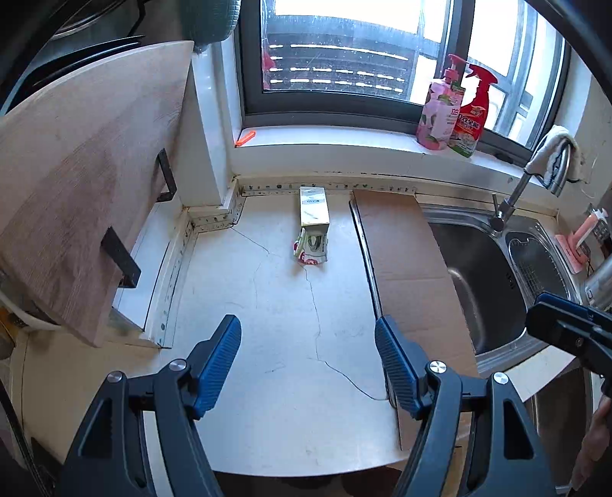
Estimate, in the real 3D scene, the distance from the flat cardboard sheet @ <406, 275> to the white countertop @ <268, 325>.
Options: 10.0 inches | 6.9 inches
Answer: 10.0 inches
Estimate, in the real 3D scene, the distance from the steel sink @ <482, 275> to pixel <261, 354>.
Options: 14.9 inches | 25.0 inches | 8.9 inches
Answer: 25.0 inches
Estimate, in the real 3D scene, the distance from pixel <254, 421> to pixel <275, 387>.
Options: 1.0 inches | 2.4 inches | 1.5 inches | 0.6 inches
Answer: 2.4 inches
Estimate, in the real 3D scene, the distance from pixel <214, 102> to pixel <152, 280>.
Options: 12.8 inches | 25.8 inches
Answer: 12.8 inches
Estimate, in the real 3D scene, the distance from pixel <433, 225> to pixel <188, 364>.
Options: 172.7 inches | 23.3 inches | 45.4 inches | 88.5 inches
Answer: 23.3 inches
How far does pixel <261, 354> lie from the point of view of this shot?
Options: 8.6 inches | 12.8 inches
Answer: 12.8 inches
